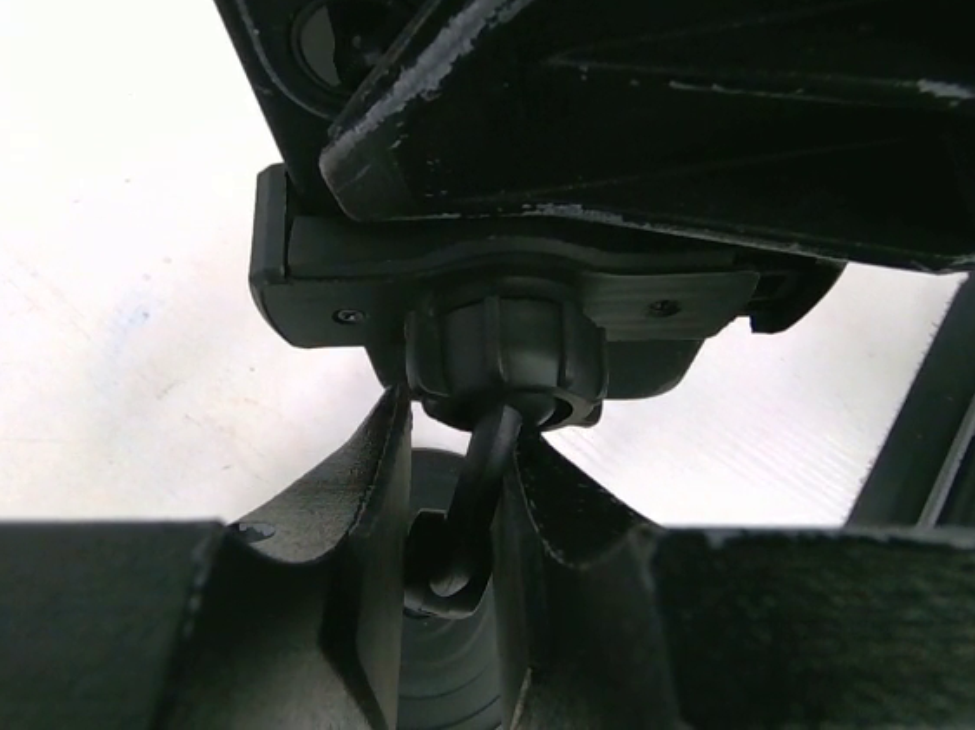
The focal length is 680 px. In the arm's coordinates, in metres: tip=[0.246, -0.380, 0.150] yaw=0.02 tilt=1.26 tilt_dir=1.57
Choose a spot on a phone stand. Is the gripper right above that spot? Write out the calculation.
Phone stand: at (503, 349)
Spot straight below the gripper: (450, 403)
Offset right in the picture ≈ 0.005 m
Offset up in the picture ≈ -0.005 m (measured parallel to the ground, though from here the point appears above the landing spot)
Picture right, in the arm's axes = (cos(yaw), sin(yaw)) = (cos(0.02), sin(0.02)) = (1.000, 0.020)
Picture up, in the arm's axes = (-sin(yaw), cos(yaw)) = (-0.020, 1.000)
Move = offset right × picture right + offset up × picture up = 0.005 × (1.000, 0.020) + (-0.005) × (-0.020, 1.000) = (0.005, -0.005) m
Target = tip + move = (0.246, -0.380) + (0.005, -0.005) = (0.251, -0.385) m
Distance to move = √(0.005² + (-0.005)²) = 0.007 m
Lined up (within 0.02 m)? 0.007 < 0.02, so yes
